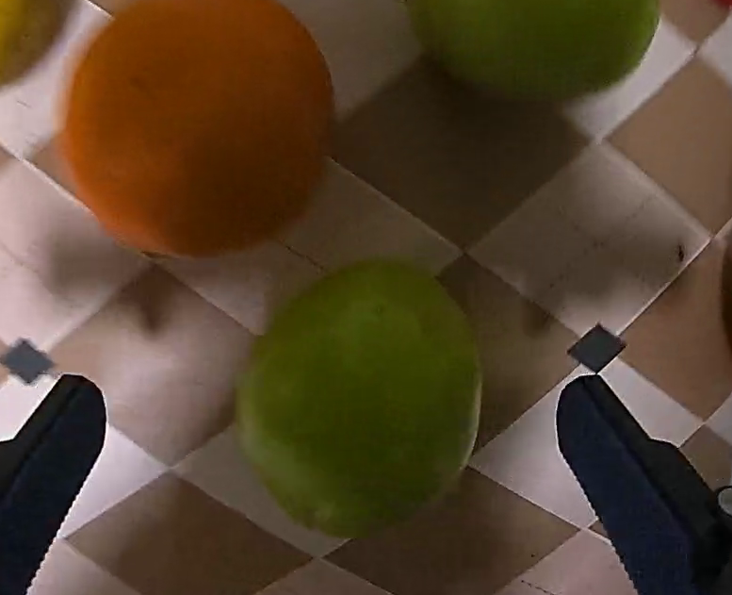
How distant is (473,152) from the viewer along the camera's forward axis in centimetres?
14.6

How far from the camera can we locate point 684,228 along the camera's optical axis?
6.02 inches

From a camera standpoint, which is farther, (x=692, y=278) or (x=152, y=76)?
(x=692, y=278)

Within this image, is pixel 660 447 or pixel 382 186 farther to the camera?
pixel 382 186

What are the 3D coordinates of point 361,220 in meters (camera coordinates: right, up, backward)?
(-0.001, 0.020, -0.146)

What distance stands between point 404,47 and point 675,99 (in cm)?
8.4

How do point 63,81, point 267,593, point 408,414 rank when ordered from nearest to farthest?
point 408,414 < point 63,81 < point 267,593

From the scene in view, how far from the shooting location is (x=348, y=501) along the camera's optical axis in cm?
10.9

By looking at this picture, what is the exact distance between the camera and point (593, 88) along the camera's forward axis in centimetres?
11.4

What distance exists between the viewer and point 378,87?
0.465ft

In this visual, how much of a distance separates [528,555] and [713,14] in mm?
180

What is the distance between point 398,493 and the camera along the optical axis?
111 millimetres

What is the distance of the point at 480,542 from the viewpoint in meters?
0.16

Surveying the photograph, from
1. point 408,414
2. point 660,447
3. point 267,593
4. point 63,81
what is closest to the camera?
point 660,447

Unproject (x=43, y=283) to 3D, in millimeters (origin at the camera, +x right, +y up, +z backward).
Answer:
(-88, 2, -141)

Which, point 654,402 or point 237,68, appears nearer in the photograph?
point 237,68

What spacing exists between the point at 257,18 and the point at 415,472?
94mm

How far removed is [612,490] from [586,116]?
10.3 centimetres

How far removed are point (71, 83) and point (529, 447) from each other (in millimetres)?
148

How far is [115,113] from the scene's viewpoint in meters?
0.10

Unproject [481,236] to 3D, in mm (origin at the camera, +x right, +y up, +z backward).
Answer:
(30, 16, -148)

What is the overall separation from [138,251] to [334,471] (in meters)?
0.08

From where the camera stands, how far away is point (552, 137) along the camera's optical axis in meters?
0.15
